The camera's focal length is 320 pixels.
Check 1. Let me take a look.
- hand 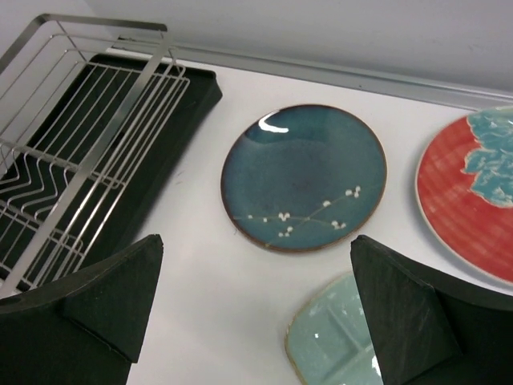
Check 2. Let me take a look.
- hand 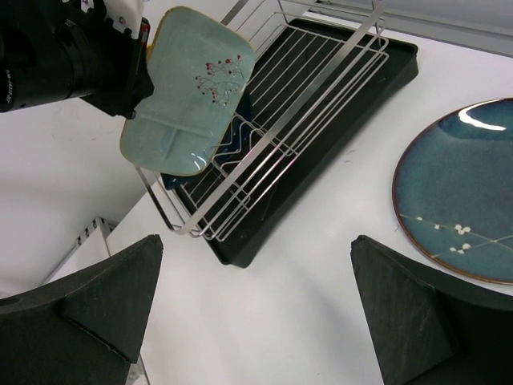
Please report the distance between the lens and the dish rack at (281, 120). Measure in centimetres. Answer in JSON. {"value_cm": 38.1}
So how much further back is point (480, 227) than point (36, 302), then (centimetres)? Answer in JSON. {"value_cm": 25.9}
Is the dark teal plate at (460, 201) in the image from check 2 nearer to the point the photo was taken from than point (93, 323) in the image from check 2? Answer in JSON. {"value": false}
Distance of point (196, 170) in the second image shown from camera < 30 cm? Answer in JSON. {"value": false}
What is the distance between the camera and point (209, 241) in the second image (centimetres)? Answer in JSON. {"value_cm": 48.2}
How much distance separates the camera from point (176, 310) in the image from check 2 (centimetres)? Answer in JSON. {"value_cm": 52.8}
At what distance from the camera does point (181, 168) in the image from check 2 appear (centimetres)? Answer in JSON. {"value_cm": 47.5}
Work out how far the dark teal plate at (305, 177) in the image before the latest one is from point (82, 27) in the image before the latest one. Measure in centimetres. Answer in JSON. {"value_cm": 58.0}
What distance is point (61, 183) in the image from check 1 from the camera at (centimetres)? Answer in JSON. {"value_cm": 48.8}
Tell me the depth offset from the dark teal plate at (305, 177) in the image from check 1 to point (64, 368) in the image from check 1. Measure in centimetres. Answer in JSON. {"value_cm": -34.6}
